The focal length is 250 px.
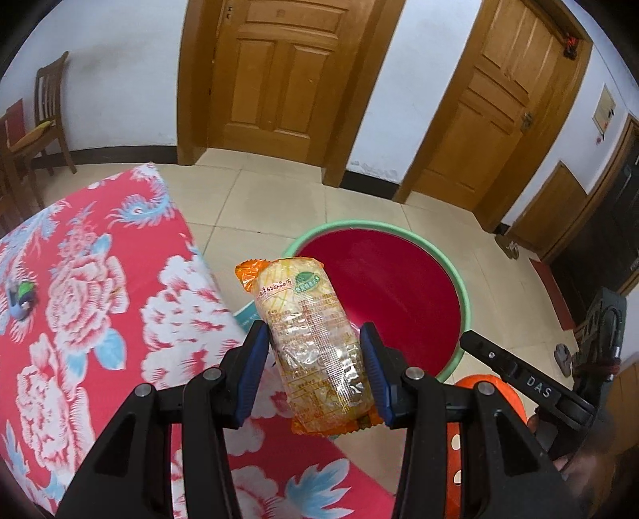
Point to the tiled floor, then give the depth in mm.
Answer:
(280, 200), 1182 mm

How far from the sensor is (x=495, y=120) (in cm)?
111.0

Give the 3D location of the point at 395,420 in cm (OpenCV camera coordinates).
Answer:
(2.4, 4.8, 6.2)

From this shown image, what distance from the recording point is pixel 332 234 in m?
0.33

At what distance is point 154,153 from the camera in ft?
3.68

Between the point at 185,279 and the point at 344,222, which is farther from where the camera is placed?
the point at 344,222

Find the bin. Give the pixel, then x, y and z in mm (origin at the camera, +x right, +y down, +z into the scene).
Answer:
[463, 296], at (188, 40, 276)

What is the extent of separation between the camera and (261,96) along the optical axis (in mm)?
1137

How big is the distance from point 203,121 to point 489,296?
1.94 m

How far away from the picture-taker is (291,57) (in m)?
0.96

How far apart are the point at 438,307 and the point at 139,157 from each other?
5.482ft

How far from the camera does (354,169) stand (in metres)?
1.30

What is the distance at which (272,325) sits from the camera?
11.3 cm

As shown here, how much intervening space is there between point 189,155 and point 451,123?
1.59 m

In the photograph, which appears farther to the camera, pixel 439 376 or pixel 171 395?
pixel 439 376

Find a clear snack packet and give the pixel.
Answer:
(316, 343)

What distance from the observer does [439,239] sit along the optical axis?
1.32m

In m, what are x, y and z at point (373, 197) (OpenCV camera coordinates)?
(0.334, -0.402, 1.410)

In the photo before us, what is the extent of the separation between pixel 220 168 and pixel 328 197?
641 millimetres

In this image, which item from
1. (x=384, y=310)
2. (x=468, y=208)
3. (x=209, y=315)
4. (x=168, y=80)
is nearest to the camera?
(x=209, y=315)
